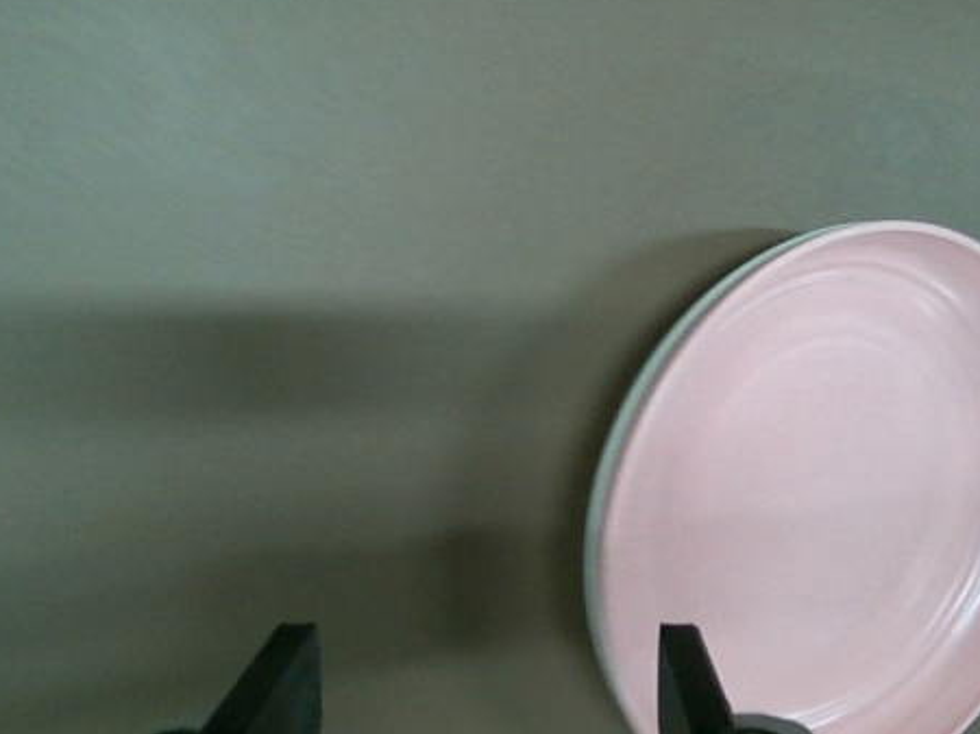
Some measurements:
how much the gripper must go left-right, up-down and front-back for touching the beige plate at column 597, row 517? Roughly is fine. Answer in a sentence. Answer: The three-part move needed to put the fingertips on the beige plate at column 597, row 517 is 27 millimetres to the right, 3 millimetres up and 86 millimetres forward.
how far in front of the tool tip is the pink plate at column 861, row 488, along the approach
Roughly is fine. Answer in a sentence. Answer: Along the tool axis, the pink plate at column 861, row 488 sits beyond the tool tip by 134 millimetres.
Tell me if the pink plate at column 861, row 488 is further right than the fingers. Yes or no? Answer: yes
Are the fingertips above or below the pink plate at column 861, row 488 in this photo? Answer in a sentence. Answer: In the photo, the fingertips are below the pink plate at column 861, row 488.
